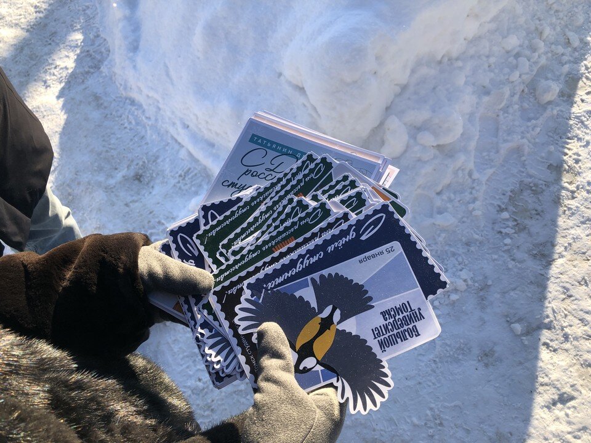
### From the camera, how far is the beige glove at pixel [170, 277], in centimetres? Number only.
48.4

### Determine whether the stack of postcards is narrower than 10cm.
No.

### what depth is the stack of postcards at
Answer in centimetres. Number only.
48.7

